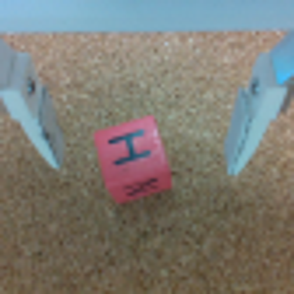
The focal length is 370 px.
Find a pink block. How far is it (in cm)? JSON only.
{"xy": [134, 162], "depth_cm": 18.4}
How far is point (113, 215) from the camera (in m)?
0.22
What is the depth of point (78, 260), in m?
0.21
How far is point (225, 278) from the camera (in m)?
0.20
